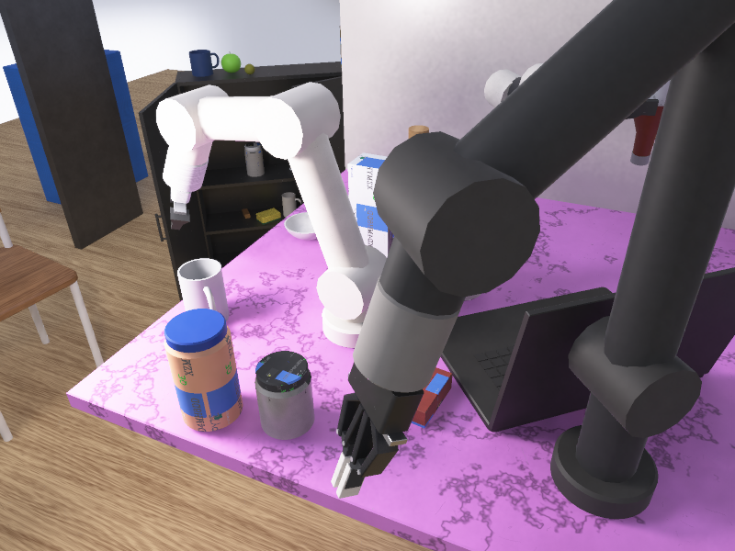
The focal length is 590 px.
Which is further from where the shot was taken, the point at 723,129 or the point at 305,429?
the point at 305,429

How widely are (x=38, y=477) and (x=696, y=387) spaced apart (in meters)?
1.96

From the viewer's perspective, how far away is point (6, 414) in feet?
6.90

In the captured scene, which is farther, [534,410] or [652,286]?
[534,410]

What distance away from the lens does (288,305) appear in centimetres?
102.2

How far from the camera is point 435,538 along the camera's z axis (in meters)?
0.65

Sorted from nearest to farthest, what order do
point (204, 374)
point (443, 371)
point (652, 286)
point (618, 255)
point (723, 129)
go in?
point (723, 129) → point (652, 286) → point (204, 374) → point (443, 371) → point (618, 255)

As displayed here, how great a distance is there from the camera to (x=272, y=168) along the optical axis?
279.6 cm

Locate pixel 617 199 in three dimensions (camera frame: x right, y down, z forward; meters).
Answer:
(0.558, -0.169, 1.308)

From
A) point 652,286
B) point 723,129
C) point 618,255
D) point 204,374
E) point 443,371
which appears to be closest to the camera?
point 723,129

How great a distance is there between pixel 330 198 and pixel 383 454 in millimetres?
432

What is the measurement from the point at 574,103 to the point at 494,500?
480 mm

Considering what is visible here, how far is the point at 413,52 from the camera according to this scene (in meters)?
1.33

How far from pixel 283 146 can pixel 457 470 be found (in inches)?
18.88

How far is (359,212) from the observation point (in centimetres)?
106.1

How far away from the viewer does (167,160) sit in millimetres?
974

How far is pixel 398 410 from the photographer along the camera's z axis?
0.47 meters

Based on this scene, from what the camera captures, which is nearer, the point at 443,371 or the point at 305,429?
the point at 305,429

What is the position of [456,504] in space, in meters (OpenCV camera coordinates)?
(0.103, 0.266, 0.679)

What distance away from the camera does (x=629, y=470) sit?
65.4 cm

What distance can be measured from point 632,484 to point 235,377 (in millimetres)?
493

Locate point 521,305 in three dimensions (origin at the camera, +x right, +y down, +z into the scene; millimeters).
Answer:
(261, 51, 993)

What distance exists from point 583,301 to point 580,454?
18.4 cm
